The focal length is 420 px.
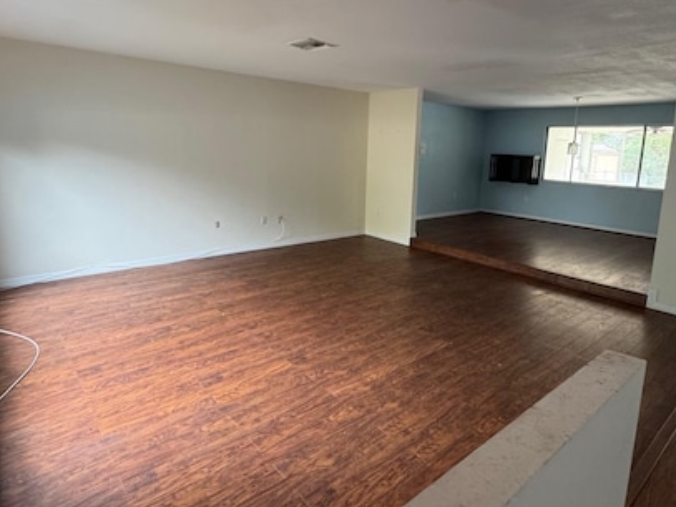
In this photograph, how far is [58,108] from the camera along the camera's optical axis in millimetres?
4307

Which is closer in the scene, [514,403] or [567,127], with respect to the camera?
[514,403]

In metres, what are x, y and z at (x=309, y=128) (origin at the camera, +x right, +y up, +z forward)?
(-0.40, 1.87, 6.20)

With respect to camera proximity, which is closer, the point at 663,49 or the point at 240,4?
the point at 240,4

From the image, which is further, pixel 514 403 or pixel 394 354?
pixel 394 354

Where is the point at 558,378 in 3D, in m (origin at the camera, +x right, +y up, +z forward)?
(1.51, -0.83, 2.87)

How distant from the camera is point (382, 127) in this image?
664 cm

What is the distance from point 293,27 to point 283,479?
2.86 metres

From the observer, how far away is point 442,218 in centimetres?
843

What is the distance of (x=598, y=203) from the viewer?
24.8 ft

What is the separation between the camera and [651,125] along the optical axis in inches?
264

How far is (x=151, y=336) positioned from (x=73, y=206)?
209cm

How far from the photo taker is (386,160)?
21.9ft

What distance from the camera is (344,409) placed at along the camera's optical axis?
2.57 metres

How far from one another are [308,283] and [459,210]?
5.31 m

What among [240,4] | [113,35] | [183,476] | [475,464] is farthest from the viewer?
[113,35]

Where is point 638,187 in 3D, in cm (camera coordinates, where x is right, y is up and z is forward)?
(529, 118, 706)

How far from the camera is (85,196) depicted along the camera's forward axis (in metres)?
4.63

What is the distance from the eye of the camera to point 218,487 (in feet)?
6.69

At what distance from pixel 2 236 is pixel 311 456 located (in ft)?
12.8

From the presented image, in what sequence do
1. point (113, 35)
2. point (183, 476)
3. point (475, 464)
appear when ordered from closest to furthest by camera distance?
1. point (475, 464)
2. point (183, 476)
3. point (113, 35)

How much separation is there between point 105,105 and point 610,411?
5.06m

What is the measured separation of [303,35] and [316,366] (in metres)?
2.52
